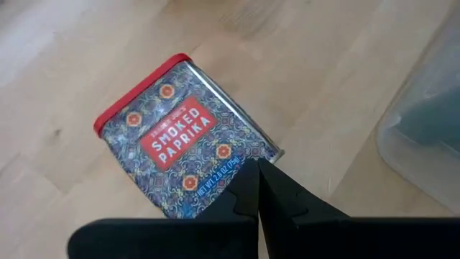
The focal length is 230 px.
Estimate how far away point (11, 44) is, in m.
0.165
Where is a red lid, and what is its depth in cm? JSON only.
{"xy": [180, 57], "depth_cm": 11.9}
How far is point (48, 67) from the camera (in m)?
0.162
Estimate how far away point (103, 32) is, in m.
0.168
